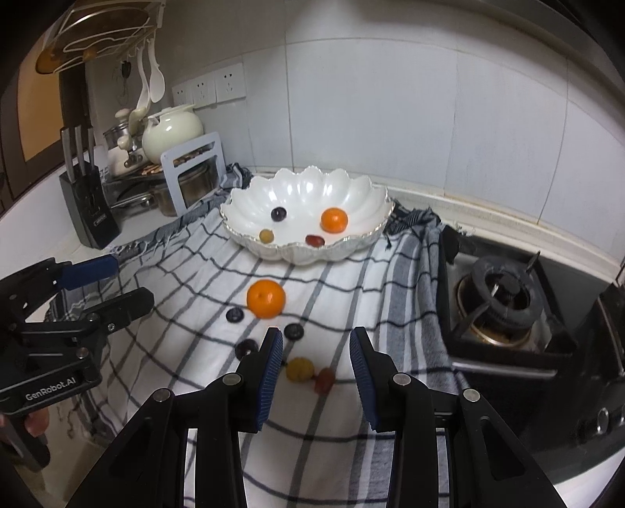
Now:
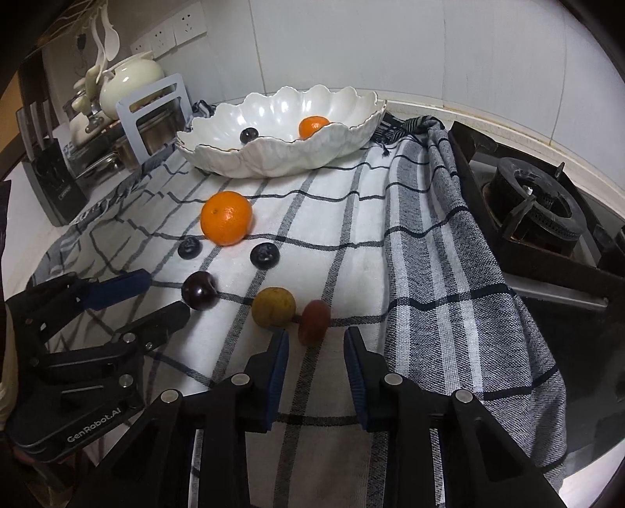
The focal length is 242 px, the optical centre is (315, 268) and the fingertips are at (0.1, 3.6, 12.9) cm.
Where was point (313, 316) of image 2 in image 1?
[324, 377]
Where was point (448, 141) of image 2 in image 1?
[437, 244]
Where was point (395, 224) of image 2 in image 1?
[384, 318]
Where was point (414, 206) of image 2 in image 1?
[401, 302]
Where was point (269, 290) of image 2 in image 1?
[298, 359]
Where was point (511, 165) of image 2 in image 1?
[485, 265]
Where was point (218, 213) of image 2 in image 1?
[262, 297]
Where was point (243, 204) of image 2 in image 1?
[280, 292]
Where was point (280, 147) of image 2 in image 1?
[310, 251]
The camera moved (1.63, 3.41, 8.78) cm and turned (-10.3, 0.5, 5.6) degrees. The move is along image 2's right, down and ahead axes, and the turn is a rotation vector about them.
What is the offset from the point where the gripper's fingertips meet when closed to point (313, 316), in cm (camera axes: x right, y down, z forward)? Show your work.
In image 1: (324, 377)
Lens distortion: too large to triangulate
Estimated depth ≈ 13.8 cm
Right of the camera = (x - centre x) × depth / focal length = (313 - 315) × 13.8 / 242 = -0.1 cm
Down from the camera = (y - centre y) × depth / focal length = (316 - 268) × 13.8 / 242 = 2.7 cm
From the fingertips = (right, down, depth) - fingertips = (-0.1, 2.7, 13.8) - (0.1, 3.6, 12.9) = (-0.2, -0.9, 0.9) cm
Between the fingers? maybe
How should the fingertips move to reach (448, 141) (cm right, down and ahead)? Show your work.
In image 1: (437, 244)
Lens distortion: too large to triangulate
Estimated depth ≈ 20.5 cm
Right of the camera ≈ 14.3 cm
Down from the camera ≈ -13.8 cm
From the fingertips = (right, down, depth) - fingertips = (14.3, -13.8, 20.5) - (0.1, 3.6, 12.9) = (14.2, -17.4, 7.6) cm
Between the fingers? no
